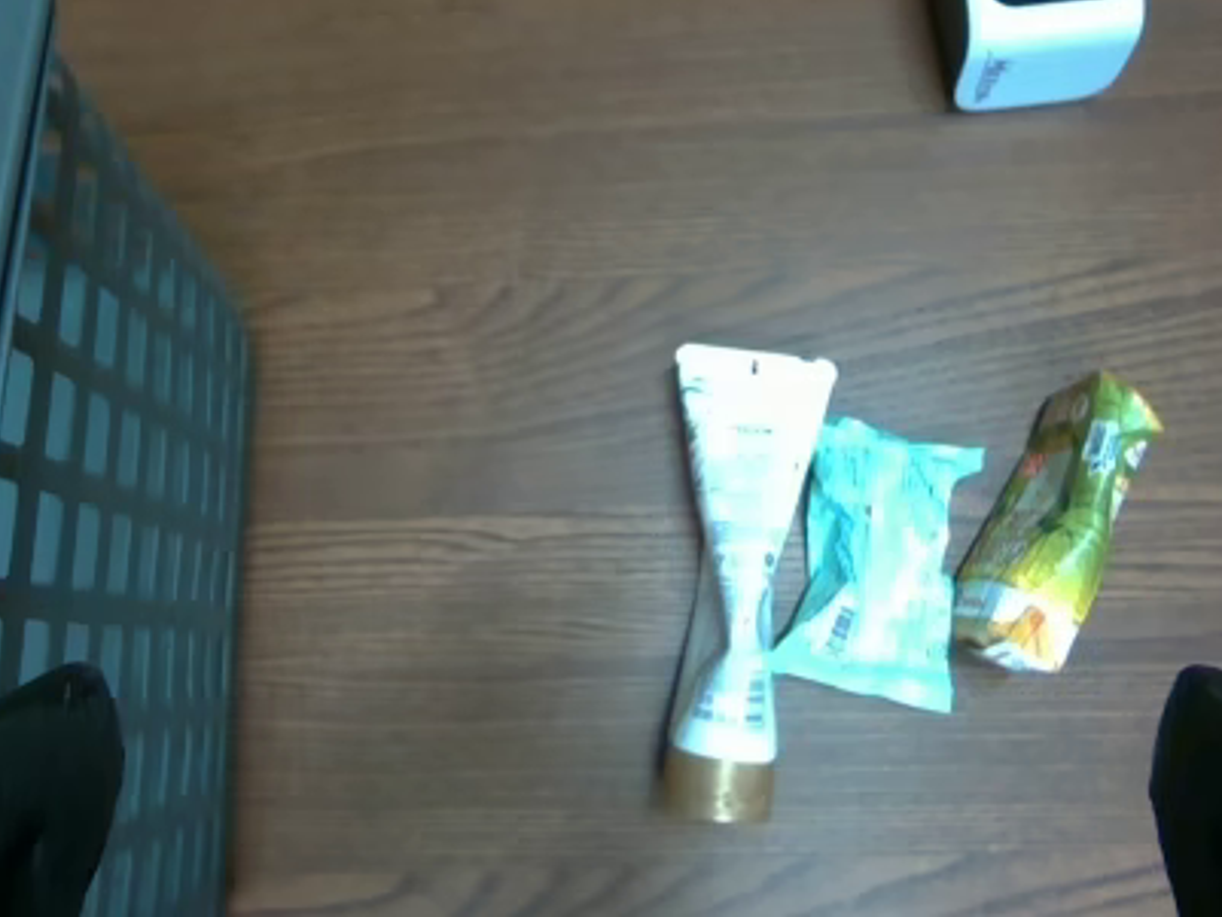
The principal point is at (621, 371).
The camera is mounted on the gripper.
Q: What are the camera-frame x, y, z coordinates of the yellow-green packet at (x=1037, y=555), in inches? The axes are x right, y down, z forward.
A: [7.1, 3.1, 16.7]
